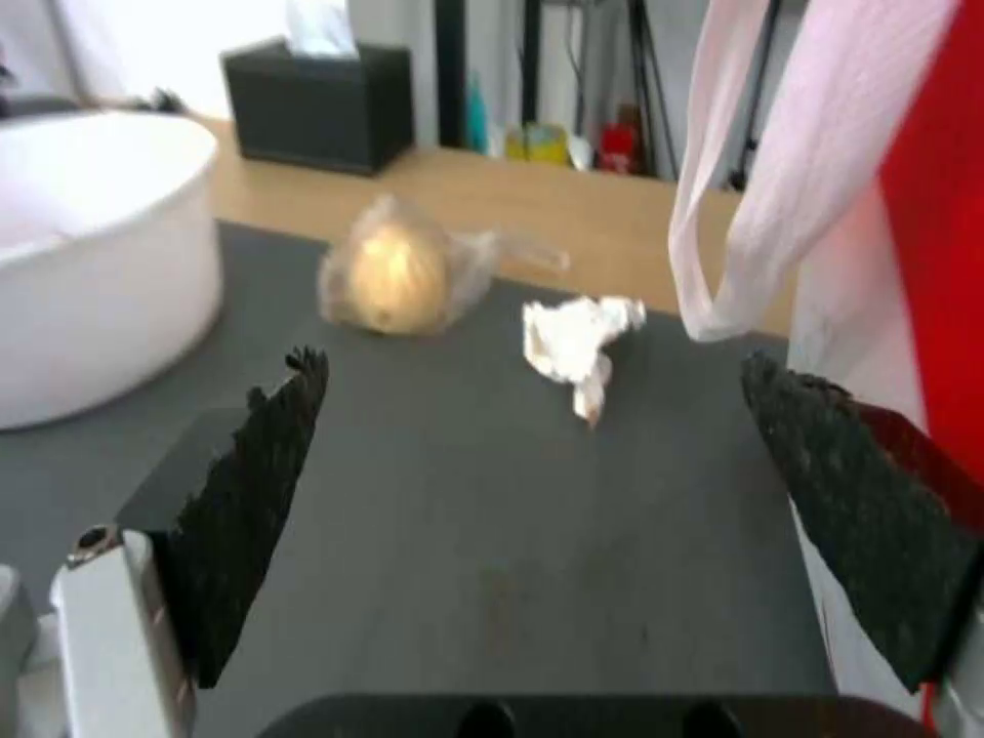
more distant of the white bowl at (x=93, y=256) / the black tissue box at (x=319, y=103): the black tissue box
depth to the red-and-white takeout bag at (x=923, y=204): 10.8 centimeters
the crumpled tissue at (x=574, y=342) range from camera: 31.9 centimeters
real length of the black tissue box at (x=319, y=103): 23.0 centimeters
